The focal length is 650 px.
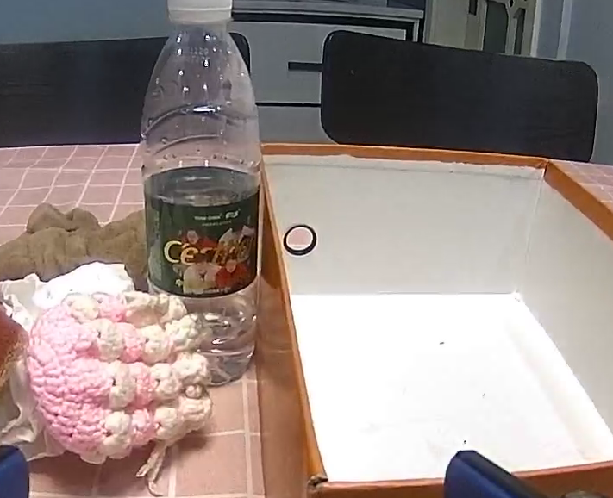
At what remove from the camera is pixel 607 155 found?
1102 mm

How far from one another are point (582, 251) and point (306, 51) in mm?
1789

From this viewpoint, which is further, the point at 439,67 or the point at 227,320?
the point at 439,67

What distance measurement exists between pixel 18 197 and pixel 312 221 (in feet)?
1.088

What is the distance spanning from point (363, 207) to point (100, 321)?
20.9cm

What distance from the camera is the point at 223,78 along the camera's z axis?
0.978ft

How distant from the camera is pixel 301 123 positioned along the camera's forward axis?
7.026 feet

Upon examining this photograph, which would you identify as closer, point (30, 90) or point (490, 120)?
point (30, 90)

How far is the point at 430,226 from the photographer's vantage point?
1.453ft

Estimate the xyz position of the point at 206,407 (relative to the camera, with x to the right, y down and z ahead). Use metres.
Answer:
(-0.049, 0.078, 0.309)

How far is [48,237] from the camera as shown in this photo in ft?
1.306

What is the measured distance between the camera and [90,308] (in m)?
0.285

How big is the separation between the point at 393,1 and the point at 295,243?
87.26 inches

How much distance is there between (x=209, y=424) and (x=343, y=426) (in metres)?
0.072

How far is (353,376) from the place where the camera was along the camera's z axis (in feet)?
1.247

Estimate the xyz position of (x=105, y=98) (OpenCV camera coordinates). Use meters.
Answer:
(-0.251, -0.195, 0.780)

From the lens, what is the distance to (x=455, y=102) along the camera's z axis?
33.59 inches

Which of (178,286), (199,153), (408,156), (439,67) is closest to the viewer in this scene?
(199,153)

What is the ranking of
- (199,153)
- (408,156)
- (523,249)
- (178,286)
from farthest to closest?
(523,249), (408,156), (178,286), (199,153)

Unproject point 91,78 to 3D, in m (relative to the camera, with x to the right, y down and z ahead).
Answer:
(-0.270, -0.223, 0.778)

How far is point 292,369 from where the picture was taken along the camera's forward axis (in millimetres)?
203

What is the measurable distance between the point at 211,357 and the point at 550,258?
0.237 m
